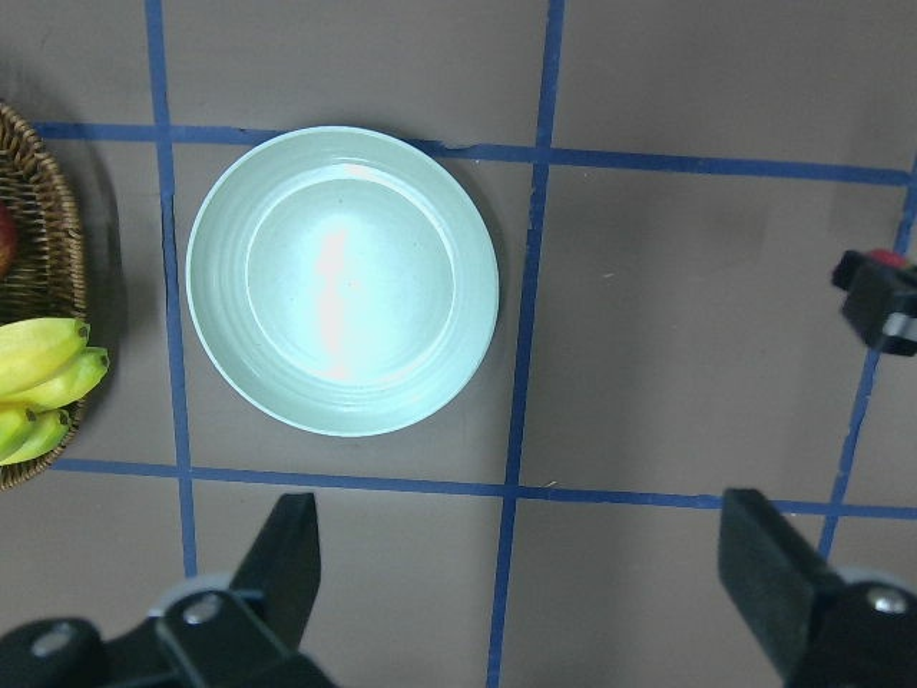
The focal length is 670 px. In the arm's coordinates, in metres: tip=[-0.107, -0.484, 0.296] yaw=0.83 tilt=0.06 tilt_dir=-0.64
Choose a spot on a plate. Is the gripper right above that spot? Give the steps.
Plate: at (341, 278)
Spot straight below the gripper: (494, 288)
Offset right in the image ~ -0.098 m
Offset up in the image ~ 0.005 m
Image right, in the arm's axes = (cos(yaw), sin(yaw)) = (cos(0.83), sin(0.83)) = (0.675, 0.738)
Image up, in the arm's axes = (-sin(yaw), cos(yaw)) = (-0.738, 0.675)
Move = offset right * image right + offset up * image up = -0.098 * (0.675, 0.738) + 0.005 * (-0.738, 0.675) = (-0.070, -0.069) m
Goal = tip + move = (-0.107, -0.484) + (-0.070, -0.069) = (-0.177, -0.553) m
Distance to move = sqrt((-0.070)**2 + (-0.069)**2) = 0.098 m
Lined up (within 0.02 m)? 0.098 >= 0.02, so no
